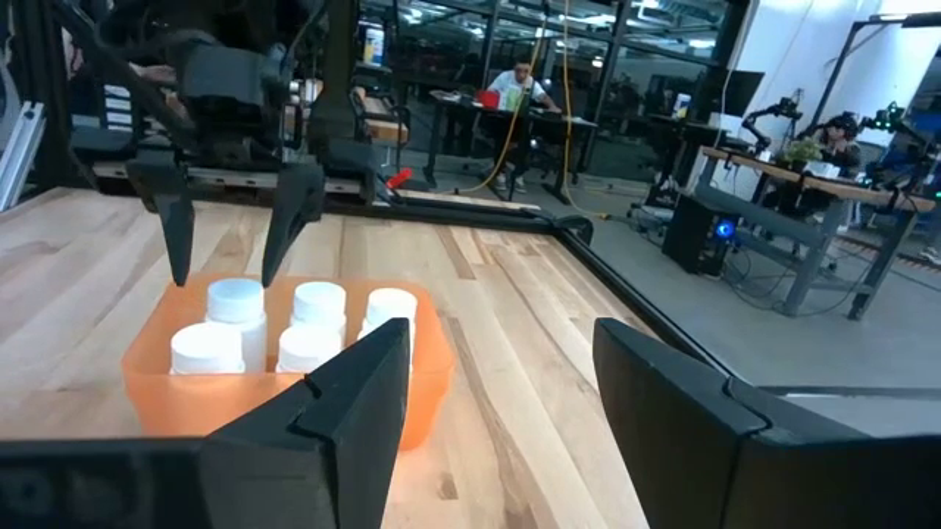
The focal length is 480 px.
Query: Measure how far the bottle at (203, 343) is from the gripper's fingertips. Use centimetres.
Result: Something like 22.6 centimetres.
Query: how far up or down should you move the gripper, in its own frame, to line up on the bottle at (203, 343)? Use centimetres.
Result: Move 8.0 centimetres down.
